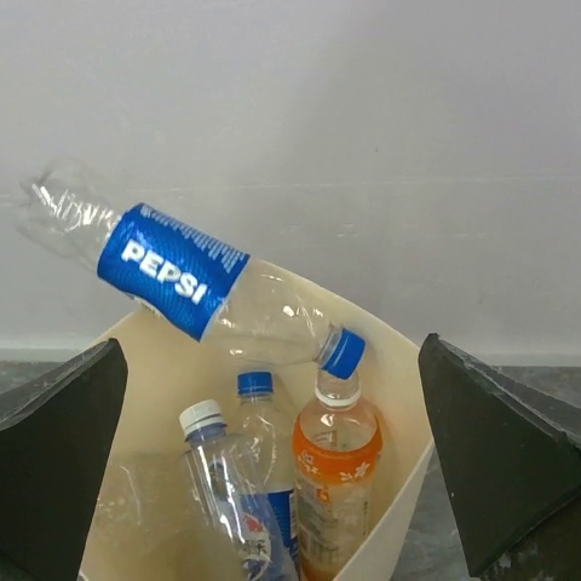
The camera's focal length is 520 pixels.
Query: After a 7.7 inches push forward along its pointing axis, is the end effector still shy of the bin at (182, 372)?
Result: nope
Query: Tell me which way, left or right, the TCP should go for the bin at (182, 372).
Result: left
